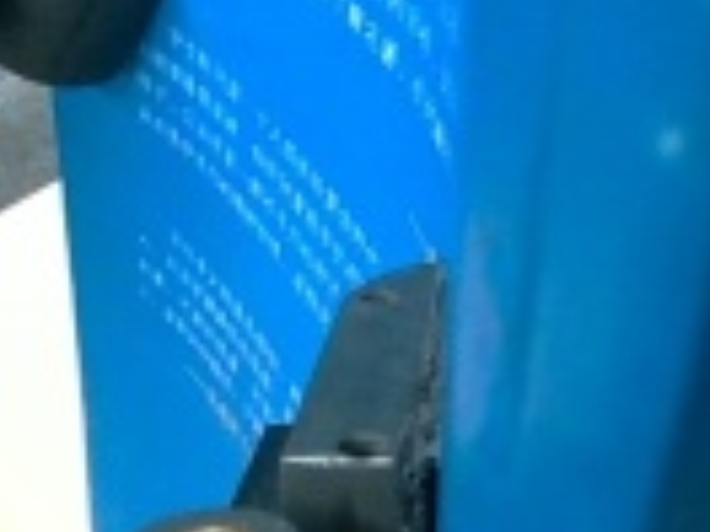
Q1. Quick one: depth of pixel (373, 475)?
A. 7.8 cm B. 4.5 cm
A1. A

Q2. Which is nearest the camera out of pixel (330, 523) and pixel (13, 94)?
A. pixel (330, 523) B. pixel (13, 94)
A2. A

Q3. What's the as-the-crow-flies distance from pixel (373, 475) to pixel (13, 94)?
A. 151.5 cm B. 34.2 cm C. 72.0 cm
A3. A

